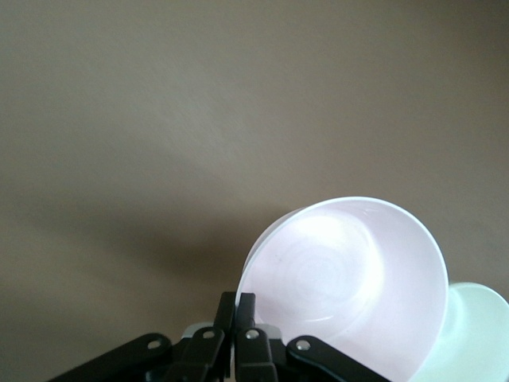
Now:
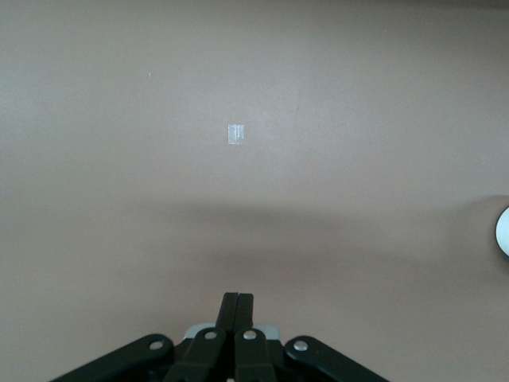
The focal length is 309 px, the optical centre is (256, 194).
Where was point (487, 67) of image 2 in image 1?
[453, 50]
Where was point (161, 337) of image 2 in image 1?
on the gripper
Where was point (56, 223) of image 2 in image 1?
out of view
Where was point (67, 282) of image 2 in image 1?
out of view
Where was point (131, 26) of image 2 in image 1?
out of view
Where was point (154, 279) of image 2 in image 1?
out of view
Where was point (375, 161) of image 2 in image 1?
[246, 122]
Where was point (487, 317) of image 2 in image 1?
out of view
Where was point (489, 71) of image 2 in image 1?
[454, 57]
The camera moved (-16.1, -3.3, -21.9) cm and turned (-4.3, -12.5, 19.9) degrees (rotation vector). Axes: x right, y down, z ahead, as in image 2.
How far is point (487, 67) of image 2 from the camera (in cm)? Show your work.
Match in image 1: (453, 50)
Lens distortion: small
Corrected for the turn = (453, 50) rotated by (4.3, 12.5, -19.9) degrees = (492, -93)
Parallax in y = -93 - 67 = -160 px
Pixels from centre = -93 - 194 = -287 px
Depth = (focal length * move down - pixels from centre * move ahead) / parallax = (309 * (-3.3) - (-287) * (-21.9)) / (-160) = (-1019.7 - 6285.3) / (-160) = -7305 / (-160) = 45.7 cm
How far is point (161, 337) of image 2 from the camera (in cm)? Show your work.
Match in image 1: it moves with the camera, so can't triangulate
Depth ~ 11.3 cm
